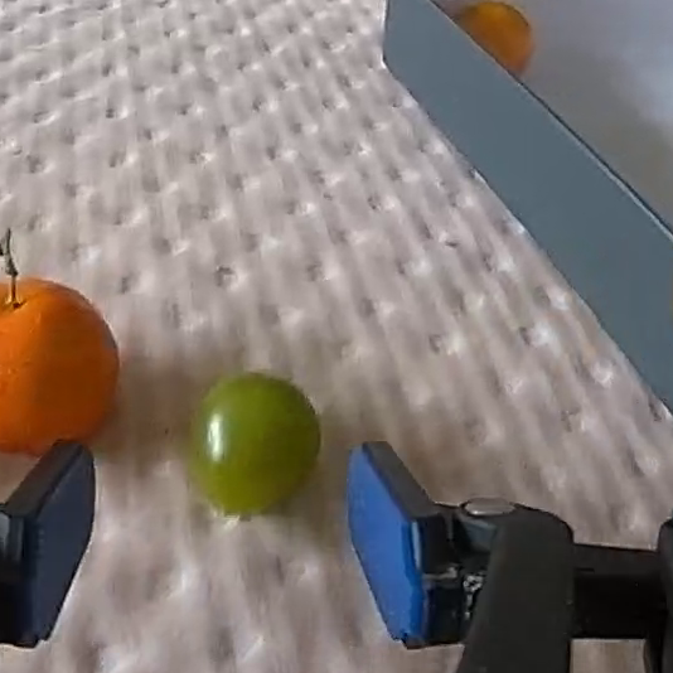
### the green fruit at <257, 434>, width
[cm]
2.6

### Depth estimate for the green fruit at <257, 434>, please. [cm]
18.2

